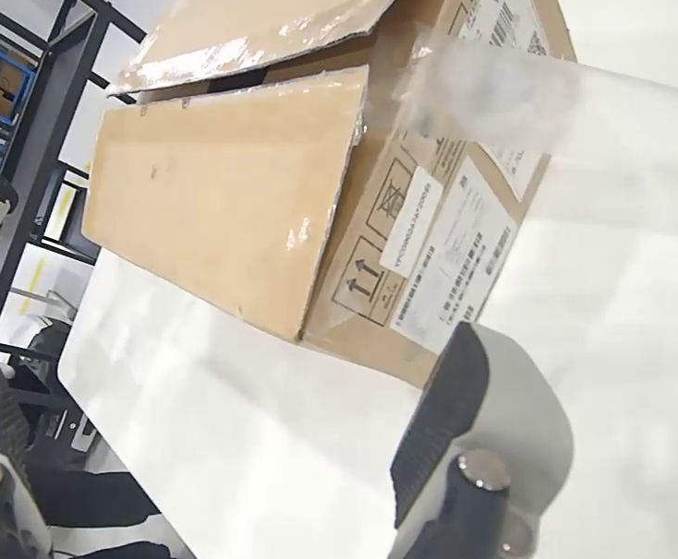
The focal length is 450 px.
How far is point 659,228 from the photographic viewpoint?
0.29 m

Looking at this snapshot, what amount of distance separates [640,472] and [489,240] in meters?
0.15

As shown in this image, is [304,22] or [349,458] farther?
[349,458]

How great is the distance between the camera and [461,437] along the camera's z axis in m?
0.08

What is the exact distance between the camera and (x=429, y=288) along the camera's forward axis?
0.27m

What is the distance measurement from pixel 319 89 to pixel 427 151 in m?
0.06

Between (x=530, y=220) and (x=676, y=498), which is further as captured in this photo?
(x=530, y=220)

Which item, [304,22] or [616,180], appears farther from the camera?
[616,180]

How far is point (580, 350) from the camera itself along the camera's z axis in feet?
0.95

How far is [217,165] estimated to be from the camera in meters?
0.26

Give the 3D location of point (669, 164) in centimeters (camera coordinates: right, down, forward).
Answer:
(19.1, -6.5, 29.7)

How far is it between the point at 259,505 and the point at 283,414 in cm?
8.3

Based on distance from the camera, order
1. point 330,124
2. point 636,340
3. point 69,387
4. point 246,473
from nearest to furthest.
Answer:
1. point 330,124
2. point 636,340
3. point 246,473
4. point 69,387

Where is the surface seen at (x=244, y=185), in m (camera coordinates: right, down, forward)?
(-0.052, -0.048, 0.241)

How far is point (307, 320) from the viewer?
20.4 cm

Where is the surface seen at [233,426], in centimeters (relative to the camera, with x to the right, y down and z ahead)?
(-10.5, 15.4, 42.9)

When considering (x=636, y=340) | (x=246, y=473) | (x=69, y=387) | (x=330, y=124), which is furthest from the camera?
(x=69, y=387)

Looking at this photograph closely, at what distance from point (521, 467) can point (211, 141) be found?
0.24m

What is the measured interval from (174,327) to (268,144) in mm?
376

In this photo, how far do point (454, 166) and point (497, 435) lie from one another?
0.627ft

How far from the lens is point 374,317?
0.782 feet

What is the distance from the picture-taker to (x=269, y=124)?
232mm

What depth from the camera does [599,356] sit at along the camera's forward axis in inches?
11.20
